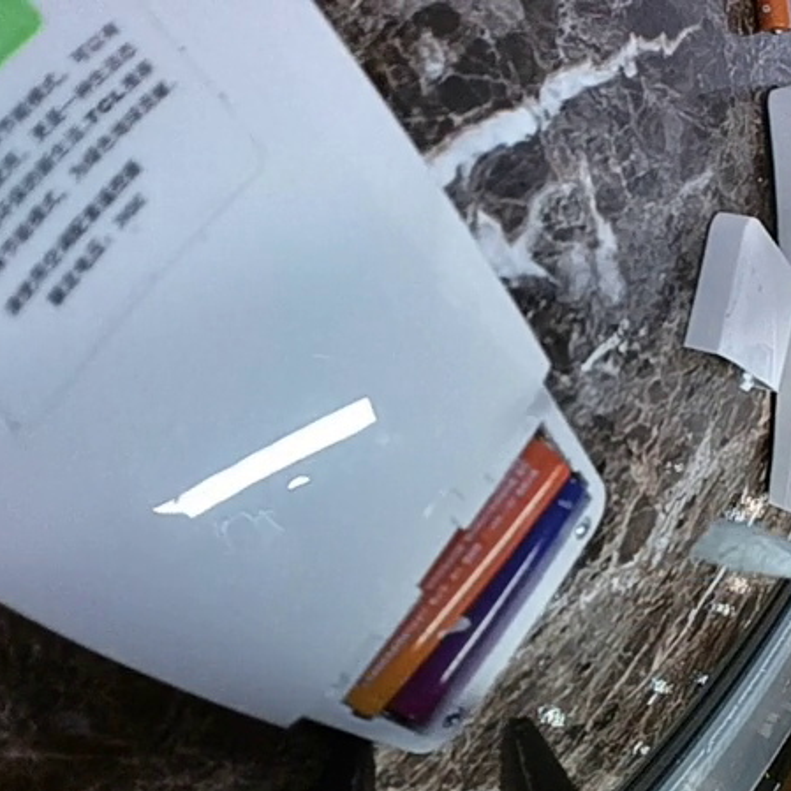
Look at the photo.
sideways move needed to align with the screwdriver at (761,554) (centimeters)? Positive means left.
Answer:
-3.7
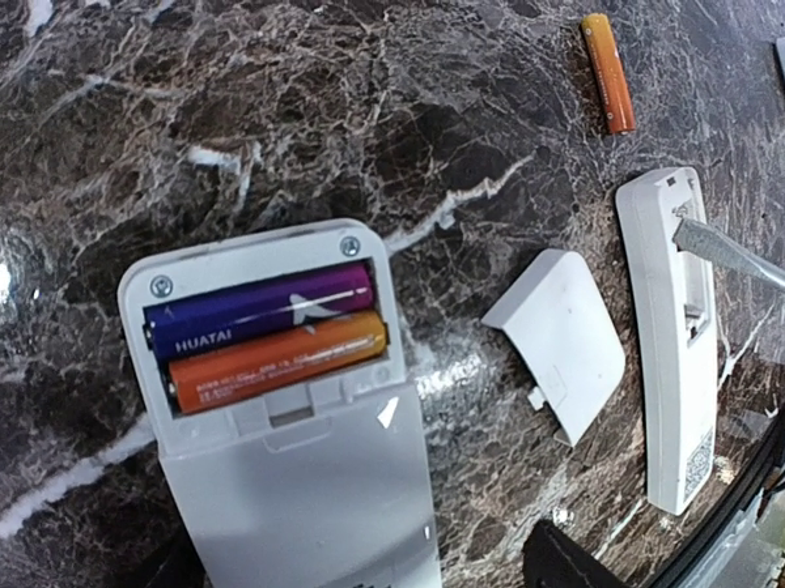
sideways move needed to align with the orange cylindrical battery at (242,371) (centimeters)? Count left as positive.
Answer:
2.3
